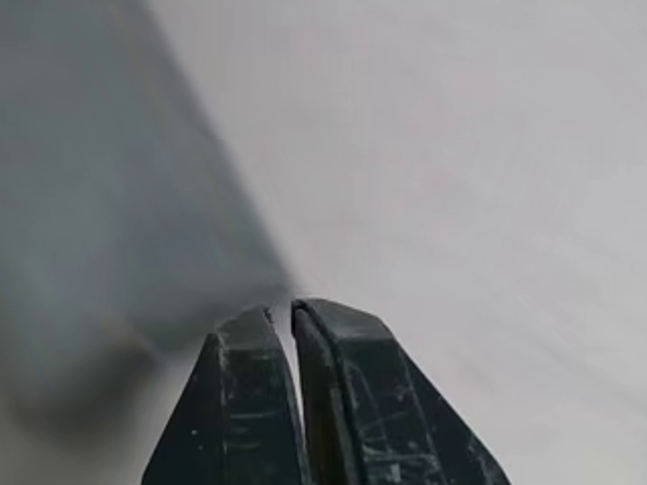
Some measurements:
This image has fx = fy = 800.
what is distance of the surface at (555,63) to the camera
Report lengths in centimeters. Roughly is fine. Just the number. 18
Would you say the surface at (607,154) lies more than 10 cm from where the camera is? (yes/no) yes
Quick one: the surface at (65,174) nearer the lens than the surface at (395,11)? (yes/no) yes
